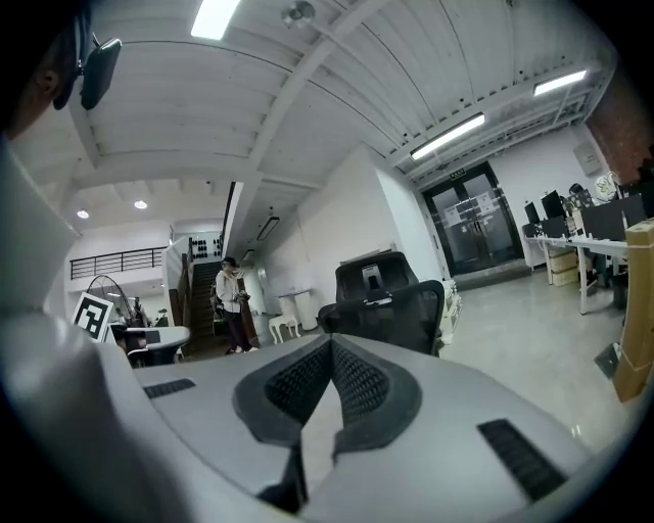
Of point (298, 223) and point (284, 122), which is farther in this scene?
point (298, 223)

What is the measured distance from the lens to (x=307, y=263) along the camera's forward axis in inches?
119.49

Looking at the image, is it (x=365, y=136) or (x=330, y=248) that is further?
(x=330, y=248)

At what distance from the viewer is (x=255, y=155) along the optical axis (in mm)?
1488

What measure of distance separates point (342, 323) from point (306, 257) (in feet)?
8.352

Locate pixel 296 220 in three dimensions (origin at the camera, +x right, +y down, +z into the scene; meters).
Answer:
(-0.725, -0.831, 3.160)

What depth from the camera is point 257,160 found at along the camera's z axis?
5.066 feet

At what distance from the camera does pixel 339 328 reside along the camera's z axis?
0.573m

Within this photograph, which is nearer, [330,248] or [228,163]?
[228,163]

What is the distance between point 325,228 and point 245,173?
1.437 m

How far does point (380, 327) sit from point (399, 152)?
8.776ft

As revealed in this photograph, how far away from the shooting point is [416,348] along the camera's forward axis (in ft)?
1.735

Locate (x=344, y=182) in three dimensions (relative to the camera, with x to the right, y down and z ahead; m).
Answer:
(0.203, -1.143, 2.138)

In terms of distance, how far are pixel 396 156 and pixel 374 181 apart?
90.4 centimetres

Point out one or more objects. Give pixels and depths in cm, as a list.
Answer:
- chair [394, 301]: 50.1 cm
- person [230, 301]: 209.5 cm

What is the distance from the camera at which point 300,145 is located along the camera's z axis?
5.610 ft

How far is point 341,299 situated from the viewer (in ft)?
1.940

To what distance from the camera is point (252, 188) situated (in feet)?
6.297
